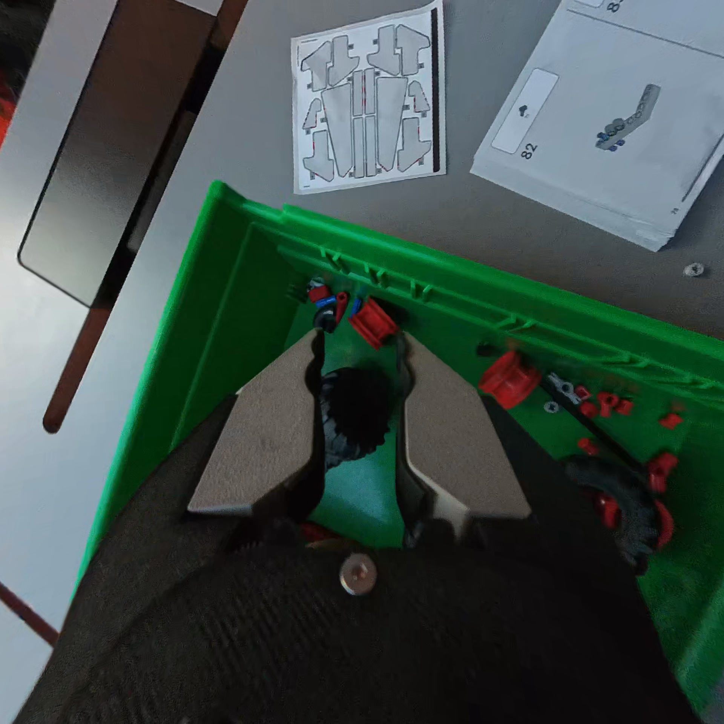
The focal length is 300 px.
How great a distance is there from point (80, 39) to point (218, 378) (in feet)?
1.113

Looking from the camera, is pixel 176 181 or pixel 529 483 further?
pixel 176 181

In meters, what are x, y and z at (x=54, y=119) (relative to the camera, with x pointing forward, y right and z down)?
(0.268, -0.271, -0.214)

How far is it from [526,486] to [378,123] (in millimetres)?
250

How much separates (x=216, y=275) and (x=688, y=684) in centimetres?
29.8

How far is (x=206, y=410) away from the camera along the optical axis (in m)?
0.177

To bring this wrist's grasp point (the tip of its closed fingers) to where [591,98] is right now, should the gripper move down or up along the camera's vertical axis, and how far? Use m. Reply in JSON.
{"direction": "up", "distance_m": 0.150}

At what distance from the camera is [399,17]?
8.42 inches

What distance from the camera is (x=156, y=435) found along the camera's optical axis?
0.152m

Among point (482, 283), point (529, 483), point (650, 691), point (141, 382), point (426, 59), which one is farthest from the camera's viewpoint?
point (426, 59)

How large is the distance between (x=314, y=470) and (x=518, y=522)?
0.147ft

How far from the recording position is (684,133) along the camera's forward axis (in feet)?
0.588

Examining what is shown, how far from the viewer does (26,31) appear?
116.6 centimetres

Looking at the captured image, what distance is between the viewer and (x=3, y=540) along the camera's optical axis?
0.931ft

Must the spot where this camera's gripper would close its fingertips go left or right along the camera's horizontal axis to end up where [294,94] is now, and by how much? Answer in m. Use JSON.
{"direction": "left", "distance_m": 0.050}

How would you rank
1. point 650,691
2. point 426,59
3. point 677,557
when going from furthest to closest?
point 426,59 > point 677,557 > point 650,691

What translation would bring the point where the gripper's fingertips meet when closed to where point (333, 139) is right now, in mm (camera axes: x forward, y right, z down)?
(71, -20, -149)

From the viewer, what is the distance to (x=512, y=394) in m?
0.177

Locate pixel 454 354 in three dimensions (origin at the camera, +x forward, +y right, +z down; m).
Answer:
(0.208, 0.063, -0.005)

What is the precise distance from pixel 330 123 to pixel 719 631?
0.364 meters

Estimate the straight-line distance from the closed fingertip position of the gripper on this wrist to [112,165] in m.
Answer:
0.281

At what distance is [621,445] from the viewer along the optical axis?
0.622ft

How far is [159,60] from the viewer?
0.816ft

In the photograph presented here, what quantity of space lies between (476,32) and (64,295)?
0.382 m

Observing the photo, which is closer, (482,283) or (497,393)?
(482,283)

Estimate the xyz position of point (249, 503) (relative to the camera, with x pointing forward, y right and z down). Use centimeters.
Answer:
(6.4, -2.4, 3.0)

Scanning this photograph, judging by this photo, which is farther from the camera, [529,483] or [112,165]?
[112,165]
